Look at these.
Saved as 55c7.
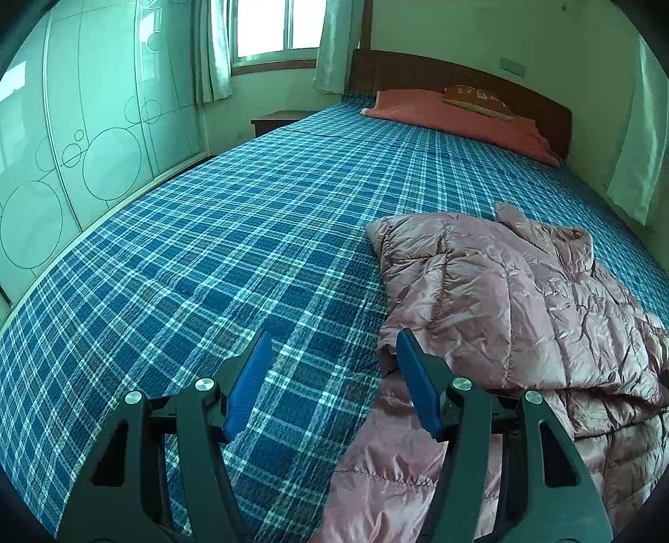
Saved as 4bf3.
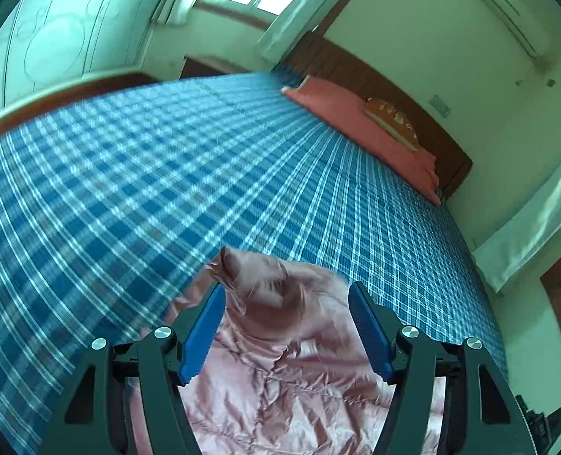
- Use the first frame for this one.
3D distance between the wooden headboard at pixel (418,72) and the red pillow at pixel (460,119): 0.562m
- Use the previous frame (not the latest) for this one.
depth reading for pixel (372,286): 0.233m
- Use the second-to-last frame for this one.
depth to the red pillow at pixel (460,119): 0.983m
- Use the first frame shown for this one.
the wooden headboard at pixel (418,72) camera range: 1.197m
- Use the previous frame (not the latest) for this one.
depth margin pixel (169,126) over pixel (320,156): 0.953m
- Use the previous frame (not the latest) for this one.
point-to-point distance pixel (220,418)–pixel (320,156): 0.537m
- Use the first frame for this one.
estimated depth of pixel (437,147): 0.656m
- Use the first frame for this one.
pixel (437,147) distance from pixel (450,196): 0.373m
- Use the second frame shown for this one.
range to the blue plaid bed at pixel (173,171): 0.293m
